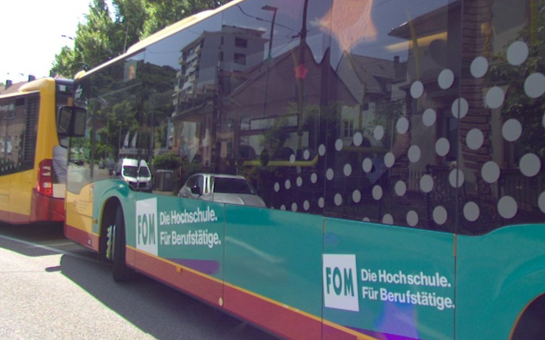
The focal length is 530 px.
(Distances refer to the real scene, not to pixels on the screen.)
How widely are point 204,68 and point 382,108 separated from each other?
9.66ft

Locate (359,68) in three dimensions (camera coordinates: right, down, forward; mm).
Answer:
(992, -1135, 6005)

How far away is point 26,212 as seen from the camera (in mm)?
10332

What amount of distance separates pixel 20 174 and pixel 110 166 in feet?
15.1

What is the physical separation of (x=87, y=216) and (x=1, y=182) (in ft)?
14.5

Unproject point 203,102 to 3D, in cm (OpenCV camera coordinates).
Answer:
(-124, -120, 974)

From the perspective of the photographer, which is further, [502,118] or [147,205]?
[147,205]

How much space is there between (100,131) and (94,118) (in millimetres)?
247

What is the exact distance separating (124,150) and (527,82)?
5.58 meters

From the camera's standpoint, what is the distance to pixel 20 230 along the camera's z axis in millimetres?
10397

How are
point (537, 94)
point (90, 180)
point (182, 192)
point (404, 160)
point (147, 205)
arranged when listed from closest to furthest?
1. point (537, 94)
2. point (404, 160)
3. point (182, 192)
4. point (147, 205)
5. point (90, 180)

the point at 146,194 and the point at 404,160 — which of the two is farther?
the point at 146,194

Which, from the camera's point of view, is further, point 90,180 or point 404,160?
point 90,180

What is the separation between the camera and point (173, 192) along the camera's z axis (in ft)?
17.1

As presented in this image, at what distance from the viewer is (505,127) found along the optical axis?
7.53ft

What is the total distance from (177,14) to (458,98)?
11.7 feet

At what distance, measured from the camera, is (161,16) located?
250 inches

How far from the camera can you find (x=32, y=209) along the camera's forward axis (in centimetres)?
1009

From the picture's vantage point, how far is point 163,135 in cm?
708

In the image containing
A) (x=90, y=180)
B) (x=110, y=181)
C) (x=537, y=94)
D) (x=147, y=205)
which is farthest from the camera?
(x=90, y=180)

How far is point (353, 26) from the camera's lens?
4392 millimetres

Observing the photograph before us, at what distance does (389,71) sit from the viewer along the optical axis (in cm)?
588

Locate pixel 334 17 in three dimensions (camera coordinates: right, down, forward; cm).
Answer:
(39, -93, 328)
